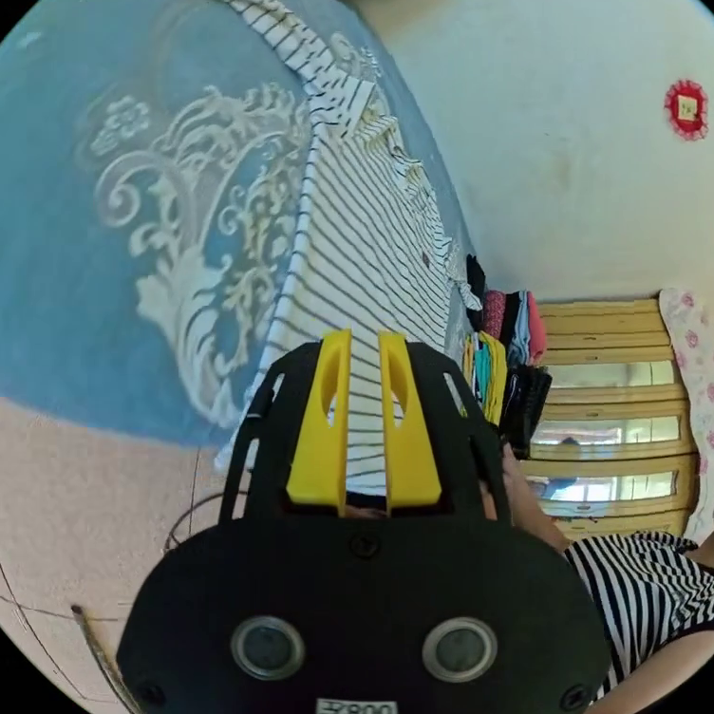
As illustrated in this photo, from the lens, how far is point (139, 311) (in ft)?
0.499

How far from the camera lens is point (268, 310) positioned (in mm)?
258

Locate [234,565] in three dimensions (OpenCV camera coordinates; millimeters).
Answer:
(-27, 45, 44)

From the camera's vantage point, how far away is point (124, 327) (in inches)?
5.66

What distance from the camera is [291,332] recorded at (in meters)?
0.282

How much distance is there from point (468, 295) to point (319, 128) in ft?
3.292

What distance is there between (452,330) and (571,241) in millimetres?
1120

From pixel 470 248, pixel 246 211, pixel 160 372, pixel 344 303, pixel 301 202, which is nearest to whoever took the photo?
pixel 160 372

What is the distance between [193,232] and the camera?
0.183m

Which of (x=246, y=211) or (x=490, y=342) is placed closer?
(x=246, y=211)

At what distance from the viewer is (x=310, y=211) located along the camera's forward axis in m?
0.302

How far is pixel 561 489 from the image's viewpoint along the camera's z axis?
1.474 m

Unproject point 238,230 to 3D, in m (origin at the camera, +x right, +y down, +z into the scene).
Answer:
(-0.111, -0.117, 0.219)

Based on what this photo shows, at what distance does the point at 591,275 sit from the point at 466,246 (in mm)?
1107

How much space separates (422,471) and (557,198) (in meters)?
1.511

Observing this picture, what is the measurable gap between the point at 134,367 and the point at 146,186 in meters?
0.139

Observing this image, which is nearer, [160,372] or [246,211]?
[160,372]

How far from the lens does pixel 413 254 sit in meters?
0.595

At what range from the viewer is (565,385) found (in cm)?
163.9

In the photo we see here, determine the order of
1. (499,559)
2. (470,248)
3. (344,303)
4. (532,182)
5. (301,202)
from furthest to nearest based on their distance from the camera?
(470,248), (532,182), (344,303), (301,202), (499,559)

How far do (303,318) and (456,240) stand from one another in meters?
0.960

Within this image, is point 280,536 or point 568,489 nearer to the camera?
point 280,536

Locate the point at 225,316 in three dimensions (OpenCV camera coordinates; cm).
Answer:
(-11.3, -3.4, 21.3)
